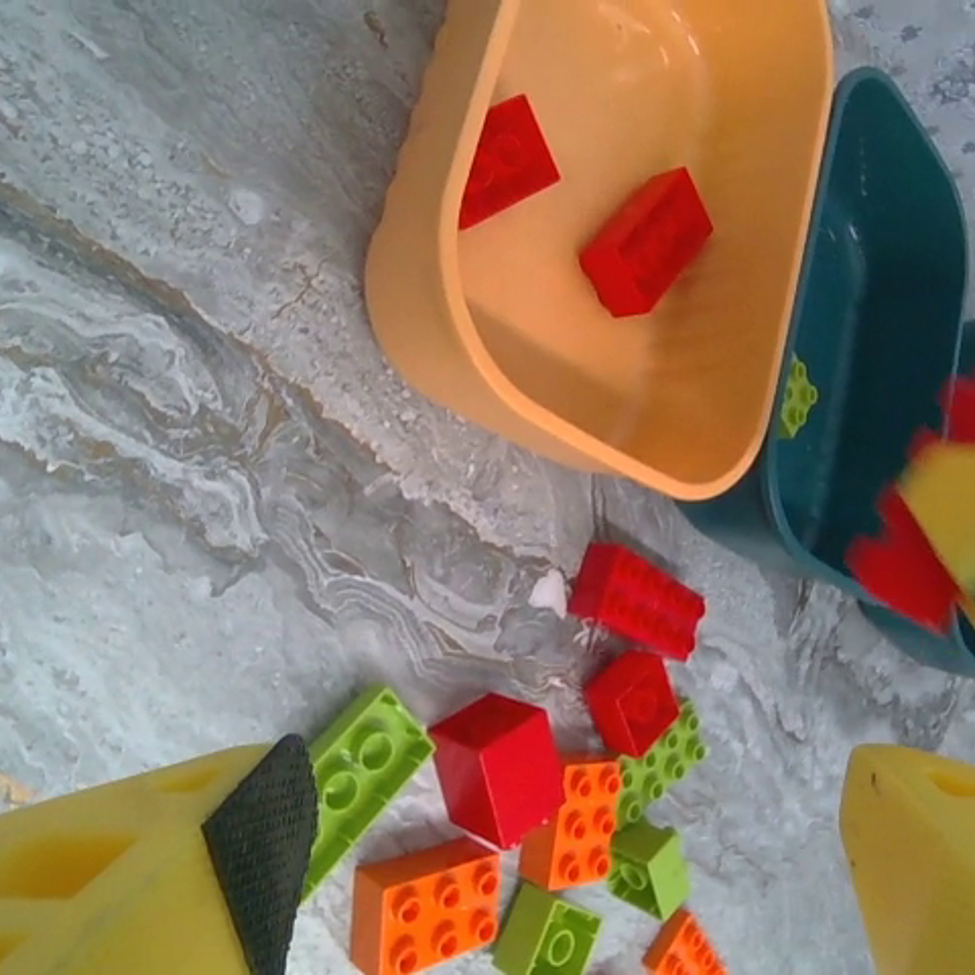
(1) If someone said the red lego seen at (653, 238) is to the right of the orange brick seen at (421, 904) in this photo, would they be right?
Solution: Yes
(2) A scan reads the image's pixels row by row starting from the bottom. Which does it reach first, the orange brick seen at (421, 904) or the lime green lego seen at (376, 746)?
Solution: The orange brick
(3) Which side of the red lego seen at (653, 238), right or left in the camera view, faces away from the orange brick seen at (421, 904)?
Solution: Right
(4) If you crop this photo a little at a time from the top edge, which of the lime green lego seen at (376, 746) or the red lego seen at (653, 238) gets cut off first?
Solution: The red lego
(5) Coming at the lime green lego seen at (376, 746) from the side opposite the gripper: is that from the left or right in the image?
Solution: Left
